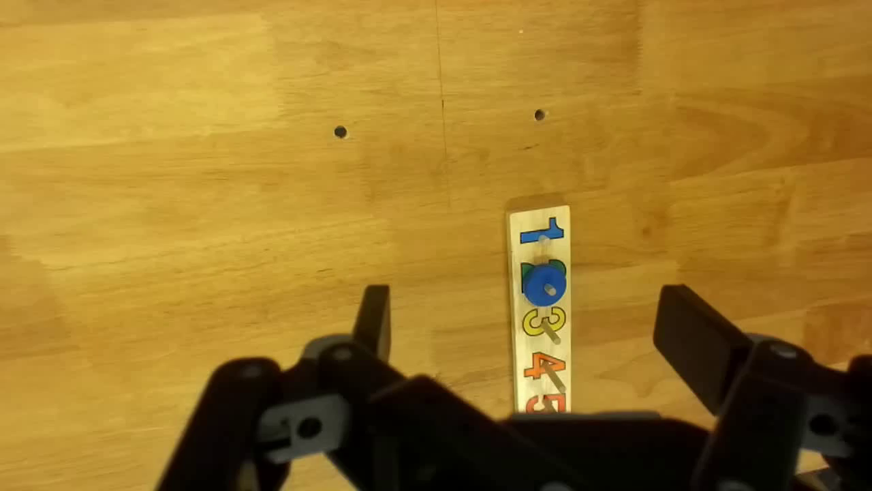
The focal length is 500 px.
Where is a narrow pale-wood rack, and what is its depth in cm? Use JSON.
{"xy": [528, 251], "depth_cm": 43.3}
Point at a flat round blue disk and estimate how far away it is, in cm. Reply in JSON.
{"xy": [537, 280], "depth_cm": 43.2}
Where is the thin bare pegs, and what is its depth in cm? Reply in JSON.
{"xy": [552, 334], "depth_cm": 44.1}
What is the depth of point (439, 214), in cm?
41.8
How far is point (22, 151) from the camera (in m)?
0.353
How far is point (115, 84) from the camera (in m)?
0.351
